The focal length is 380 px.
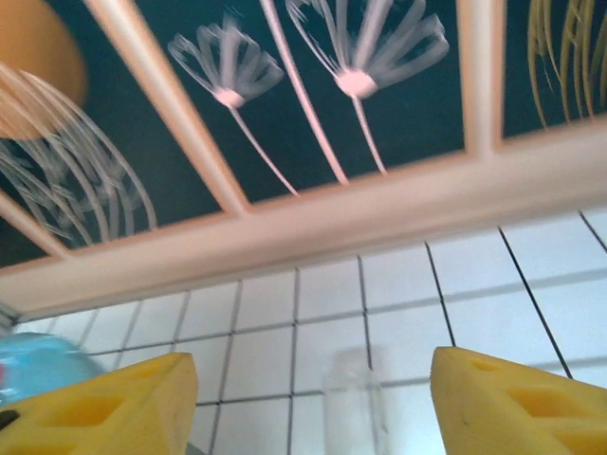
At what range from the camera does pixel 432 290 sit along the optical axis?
49.0 cm

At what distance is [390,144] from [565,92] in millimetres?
202

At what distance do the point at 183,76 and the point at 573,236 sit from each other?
1.702ft

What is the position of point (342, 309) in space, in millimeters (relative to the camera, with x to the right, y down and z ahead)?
(55, 108, 517)

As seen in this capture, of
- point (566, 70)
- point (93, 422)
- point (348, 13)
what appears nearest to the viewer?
point (93, 422)

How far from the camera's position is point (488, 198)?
53.5cm

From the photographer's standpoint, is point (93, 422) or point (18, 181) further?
point (18, 181)

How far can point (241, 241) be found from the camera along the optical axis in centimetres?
61.6

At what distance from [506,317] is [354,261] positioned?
8.53 inches

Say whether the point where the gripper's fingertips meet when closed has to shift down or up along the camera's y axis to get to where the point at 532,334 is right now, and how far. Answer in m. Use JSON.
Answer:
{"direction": "down", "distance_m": 0.080}

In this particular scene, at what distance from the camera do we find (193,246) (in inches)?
24.89

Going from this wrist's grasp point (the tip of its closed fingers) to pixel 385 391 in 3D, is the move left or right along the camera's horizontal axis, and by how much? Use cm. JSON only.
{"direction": "right", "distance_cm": 9.1}

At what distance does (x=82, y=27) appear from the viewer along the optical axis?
1.287 ft

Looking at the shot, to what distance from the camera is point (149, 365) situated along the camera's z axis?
0.082 m

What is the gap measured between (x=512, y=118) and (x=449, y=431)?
464 millimetres

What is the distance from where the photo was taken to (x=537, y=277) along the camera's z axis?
454 millimetres

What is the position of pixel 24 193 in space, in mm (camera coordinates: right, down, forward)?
(-422, -57, 561)

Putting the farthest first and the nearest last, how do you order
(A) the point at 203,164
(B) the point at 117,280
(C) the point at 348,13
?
(B) the point at 117,280 → (A) the point at 203,164 → (C) the point at 348,13

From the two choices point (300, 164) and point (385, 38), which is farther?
point (300, 164)

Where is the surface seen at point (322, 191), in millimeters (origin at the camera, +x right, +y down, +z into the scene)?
(28, -58, 538)

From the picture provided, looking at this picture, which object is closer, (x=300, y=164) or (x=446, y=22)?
(x=446, y=22)

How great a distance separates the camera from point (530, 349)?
1.319ft

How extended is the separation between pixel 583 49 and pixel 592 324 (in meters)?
0.292

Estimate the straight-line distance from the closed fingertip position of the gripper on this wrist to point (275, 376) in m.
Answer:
0.419

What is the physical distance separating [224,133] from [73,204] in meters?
0.283

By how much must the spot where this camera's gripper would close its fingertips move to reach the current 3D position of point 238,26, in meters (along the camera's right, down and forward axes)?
(-0.069, -0.248, 0.293)

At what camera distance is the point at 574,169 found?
19.51 inches
